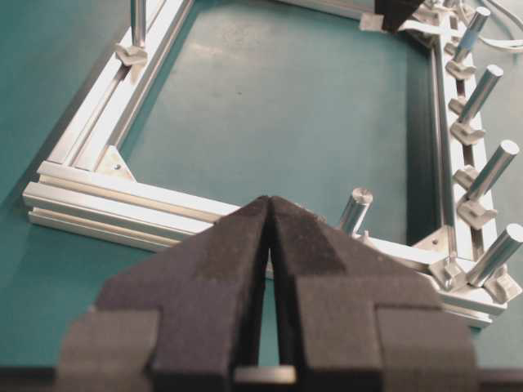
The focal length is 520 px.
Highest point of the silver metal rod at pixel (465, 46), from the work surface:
3 inches
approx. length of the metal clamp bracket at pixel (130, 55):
1 inch
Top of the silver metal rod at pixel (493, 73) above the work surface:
3 inches
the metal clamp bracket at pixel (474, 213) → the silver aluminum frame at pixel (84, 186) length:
10 inches
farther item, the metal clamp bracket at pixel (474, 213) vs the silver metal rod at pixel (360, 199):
the metal clamp bracket
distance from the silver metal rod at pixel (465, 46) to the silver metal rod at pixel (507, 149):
6 inches
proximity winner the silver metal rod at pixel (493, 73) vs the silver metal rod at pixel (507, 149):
the silver metal rod at pixel (507, 149)
